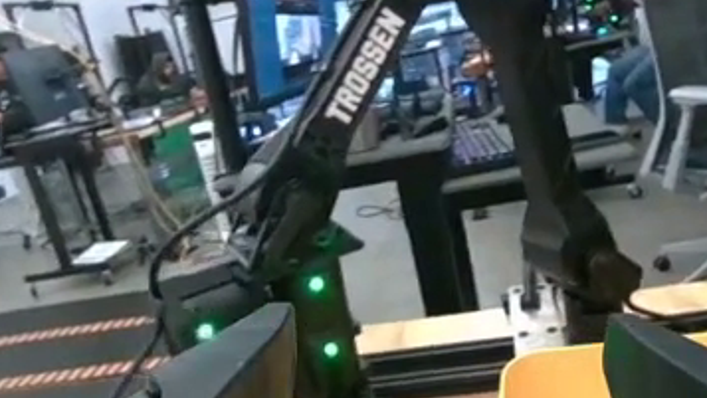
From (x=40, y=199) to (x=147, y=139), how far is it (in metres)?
0.74

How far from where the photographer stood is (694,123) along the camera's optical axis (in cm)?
209.8

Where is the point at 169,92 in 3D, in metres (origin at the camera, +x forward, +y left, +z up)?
(4.949, 1.356, 0.789)

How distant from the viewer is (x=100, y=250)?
4.28 metres

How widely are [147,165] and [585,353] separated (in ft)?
13.62

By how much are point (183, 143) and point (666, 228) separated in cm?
300.4

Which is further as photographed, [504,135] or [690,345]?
[504,135]

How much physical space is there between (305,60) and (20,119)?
3.09m

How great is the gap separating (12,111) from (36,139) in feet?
0.66

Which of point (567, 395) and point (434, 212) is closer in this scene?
point (567, 395)

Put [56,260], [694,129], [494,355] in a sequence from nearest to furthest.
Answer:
[494,355] → [694,129] → [56,260]

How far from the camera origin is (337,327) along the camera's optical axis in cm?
48.3

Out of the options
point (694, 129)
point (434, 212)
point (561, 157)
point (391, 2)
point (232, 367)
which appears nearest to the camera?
point (232, 367)

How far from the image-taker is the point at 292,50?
51.75 inches

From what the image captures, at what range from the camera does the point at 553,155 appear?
1.863 feet

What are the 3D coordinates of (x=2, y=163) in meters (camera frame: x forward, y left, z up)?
(3.952, 2.049, 0.203)

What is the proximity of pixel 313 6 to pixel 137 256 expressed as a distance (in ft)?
10.33

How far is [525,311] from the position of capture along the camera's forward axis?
0.71 meters

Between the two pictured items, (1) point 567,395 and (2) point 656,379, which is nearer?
(2) point 656,379

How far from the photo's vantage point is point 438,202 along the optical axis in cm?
118.1

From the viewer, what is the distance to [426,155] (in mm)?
1154

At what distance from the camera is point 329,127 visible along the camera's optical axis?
18.80 inches

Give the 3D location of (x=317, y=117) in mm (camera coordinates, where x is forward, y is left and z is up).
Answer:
(475, 25, 59)
